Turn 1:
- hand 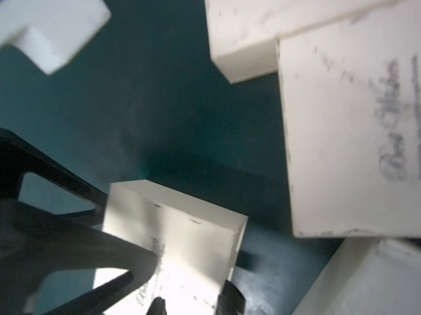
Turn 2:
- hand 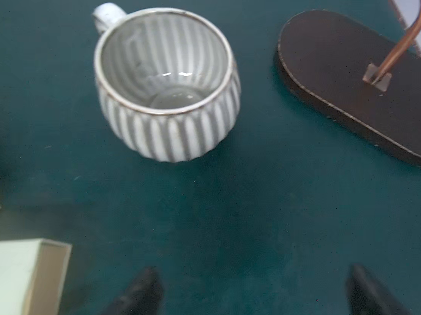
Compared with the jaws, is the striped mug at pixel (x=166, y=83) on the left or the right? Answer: Pretty sure it's left.
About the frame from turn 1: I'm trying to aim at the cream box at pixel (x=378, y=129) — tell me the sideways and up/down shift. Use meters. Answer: Approximately 0.076 m to the right and 0.068 m up.
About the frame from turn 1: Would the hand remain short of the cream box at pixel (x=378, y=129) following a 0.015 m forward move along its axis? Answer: Yes.
